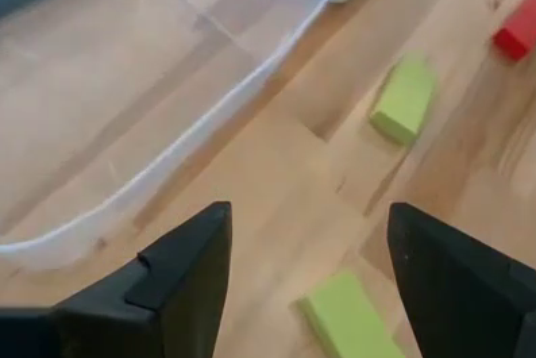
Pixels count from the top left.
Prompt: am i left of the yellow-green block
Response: Yes.

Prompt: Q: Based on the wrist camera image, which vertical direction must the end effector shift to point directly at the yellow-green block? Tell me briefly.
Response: Down.

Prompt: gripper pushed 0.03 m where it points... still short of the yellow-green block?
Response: Yes.

